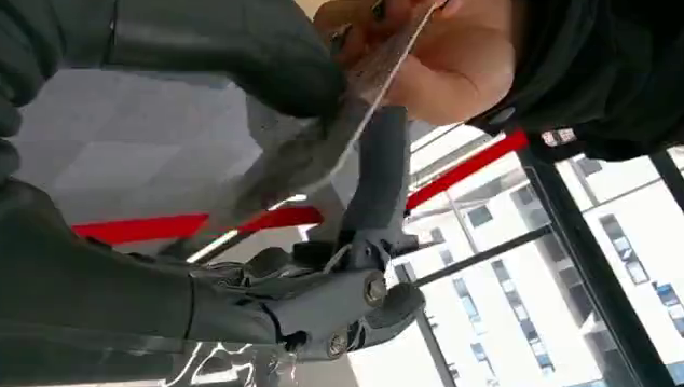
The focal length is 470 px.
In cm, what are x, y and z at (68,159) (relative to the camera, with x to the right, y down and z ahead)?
(-128.7, -16.4, 217.1)

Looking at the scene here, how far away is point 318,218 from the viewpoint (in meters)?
1.30

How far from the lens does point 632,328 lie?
2969 millimetres

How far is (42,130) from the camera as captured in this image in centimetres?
188.1

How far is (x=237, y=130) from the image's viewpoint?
262.8 centimetres

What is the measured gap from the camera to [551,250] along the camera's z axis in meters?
3.43

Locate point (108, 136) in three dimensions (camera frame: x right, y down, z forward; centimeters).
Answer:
(-107.5, -26.5, 212.4)

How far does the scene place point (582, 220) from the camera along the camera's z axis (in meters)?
3.15

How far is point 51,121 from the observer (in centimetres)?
185.0

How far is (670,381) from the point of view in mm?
2864

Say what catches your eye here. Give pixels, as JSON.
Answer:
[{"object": "card", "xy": [357, 110]}]
